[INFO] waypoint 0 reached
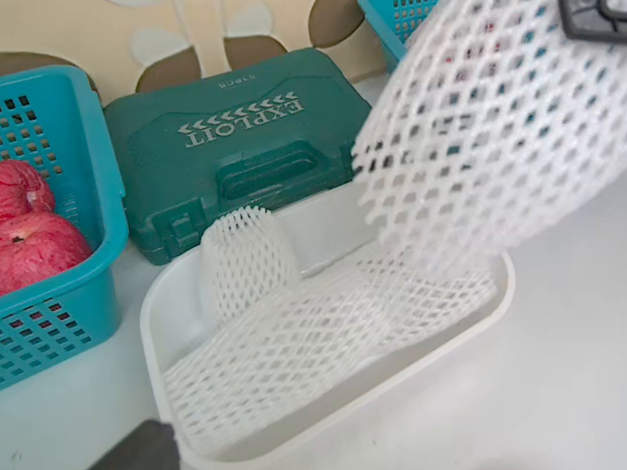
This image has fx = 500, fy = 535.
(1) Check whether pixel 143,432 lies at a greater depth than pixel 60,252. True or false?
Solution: false
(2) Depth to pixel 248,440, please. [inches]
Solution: The camera is separated from pixel 248,440 by 14.2 in.
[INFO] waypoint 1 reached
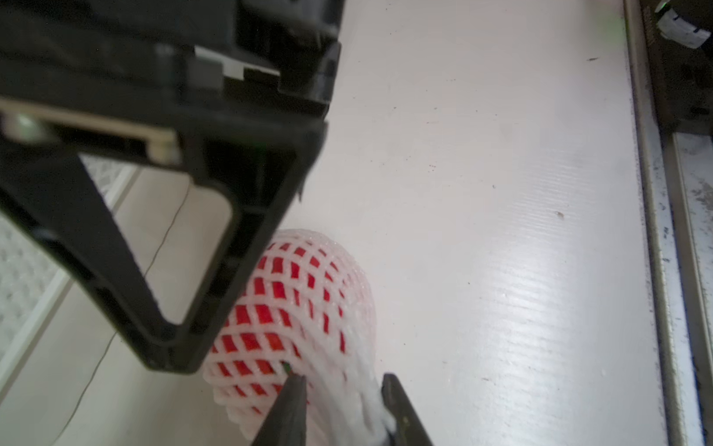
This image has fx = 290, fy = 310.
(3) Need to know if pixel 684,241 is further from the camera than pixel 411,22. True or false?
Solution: false
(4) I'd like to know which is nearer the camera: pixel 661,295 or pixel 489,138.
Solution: Comparing pixel 661,295 and pixel 489,138, the smaller distance from the camera belongs to pixel 661,295.
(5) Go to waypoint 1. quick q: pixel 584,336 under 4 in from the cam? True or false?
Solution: false
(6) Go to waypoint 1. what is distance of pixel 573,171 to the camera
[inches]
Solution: Looking through the camera, pixel 573,171 is about 8.5 in away.
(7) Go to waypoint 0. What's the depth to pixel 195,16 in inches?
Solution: The z-distance from the camera to pixel 195,16 is 21.8 in.
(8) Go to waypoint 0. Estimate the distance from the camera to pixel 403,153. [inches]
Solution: The distance from the camera to pixel 403,153 is 8.3 in.
